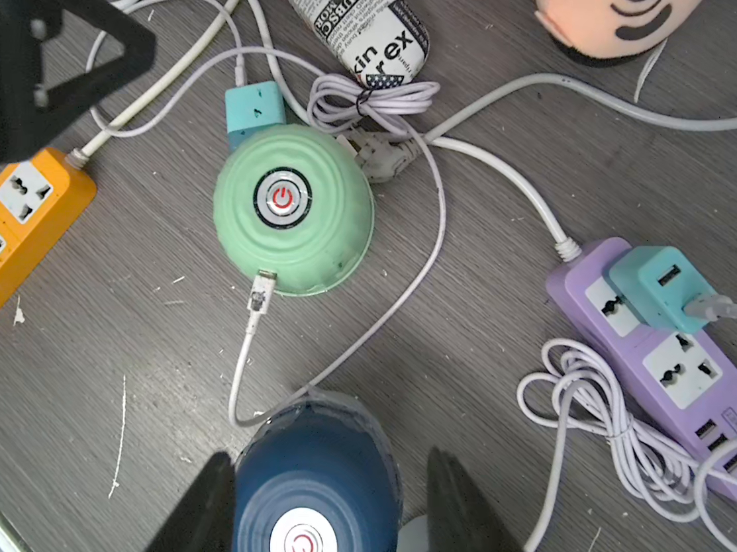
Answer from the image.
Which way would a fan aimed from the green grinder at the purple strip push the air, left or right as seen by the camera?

Right

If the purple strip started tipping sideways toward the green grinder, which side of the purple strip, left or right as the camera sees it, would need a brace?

Left

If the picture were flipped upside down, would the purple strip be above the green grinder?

Yes

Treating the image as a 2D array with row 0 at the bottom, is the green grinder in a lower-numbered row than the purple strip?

No

